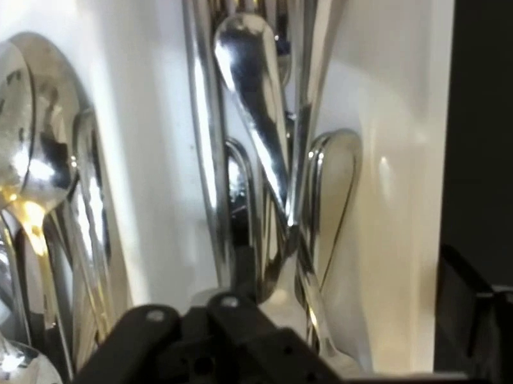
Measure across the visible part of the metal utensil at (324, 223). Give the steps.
Physical size ≈ 5.5 cm
Endpoints: (317, 275), (337, 130)
Size in the image = √((337 − 317)² + (275 − 130)²) = 146 px
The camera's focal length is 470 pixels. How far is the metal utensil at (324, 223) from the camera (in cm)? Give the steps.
Distance from the camera = focal length × physical size ÷ size in the image = 470 × 5.5 ÷ 146 = 17.7 cm
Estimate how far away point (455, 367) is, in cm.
21.7
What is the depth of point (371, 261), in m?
0.176
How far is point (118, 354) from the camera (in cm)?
10.0
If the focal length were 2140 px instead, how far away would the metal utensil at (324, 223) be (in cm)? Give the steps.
Distance from the camera = focal length × physical size ÷ size in the image = 2140 × 5.5 ÷ 146 = 80.6 cm
